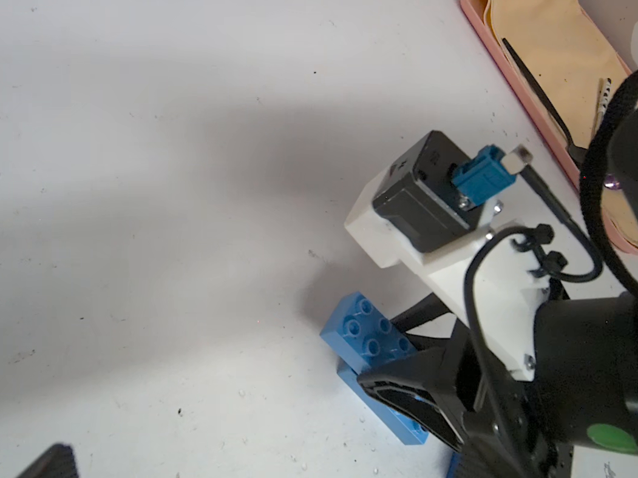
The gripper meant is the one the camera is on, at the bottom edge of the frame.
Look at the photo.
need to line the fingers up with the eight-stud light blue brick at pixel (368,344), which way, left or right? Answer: Right.
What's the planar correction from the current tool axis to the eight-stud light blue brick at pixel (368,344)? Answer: 6.3 cm right and 8.0 cm down.
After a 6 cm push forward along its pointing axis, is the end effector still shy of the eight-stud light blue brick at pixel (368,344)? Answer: Yes.
